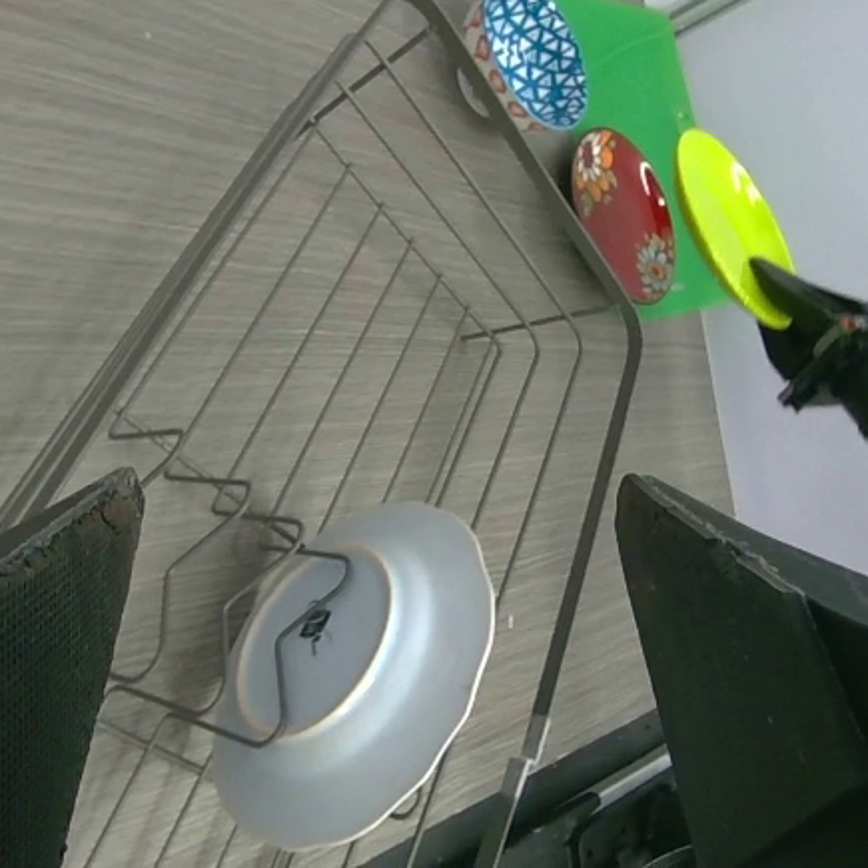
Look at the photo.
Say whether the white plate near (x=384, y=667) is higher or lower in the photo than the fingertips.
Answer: lower
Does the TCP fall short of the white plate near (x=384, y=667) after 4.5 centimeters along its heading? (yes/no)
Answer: no
